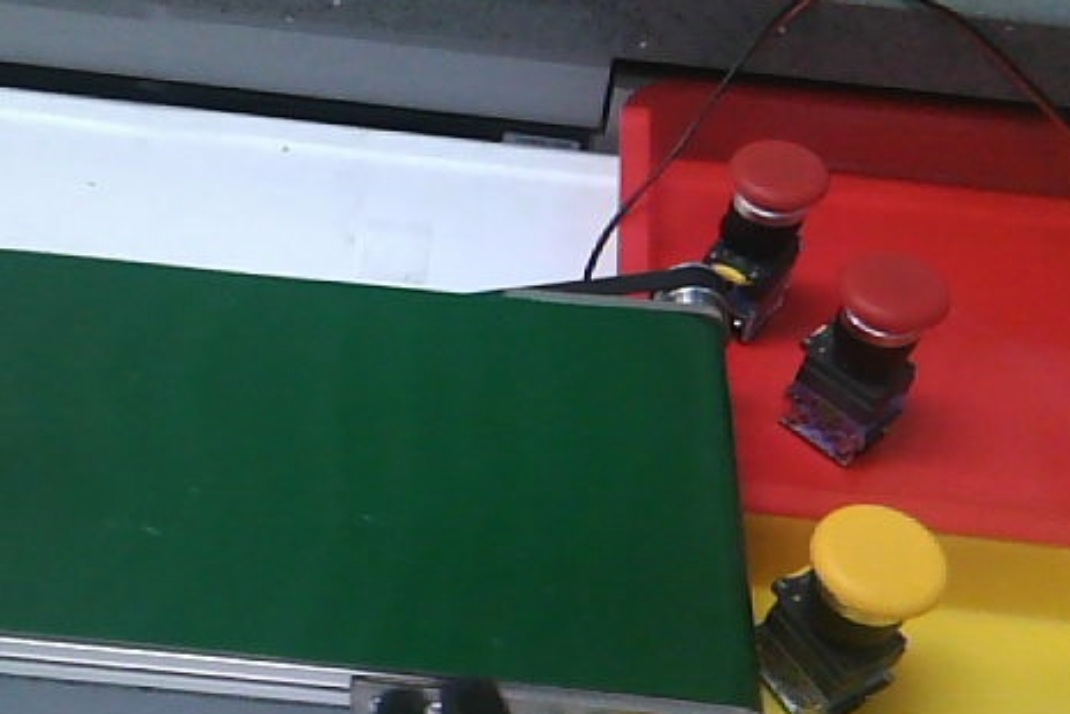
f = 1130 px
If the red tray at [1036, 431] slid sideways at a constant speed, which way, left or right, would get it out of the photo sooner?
right
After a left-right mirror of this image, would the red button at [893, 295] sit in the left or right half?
left
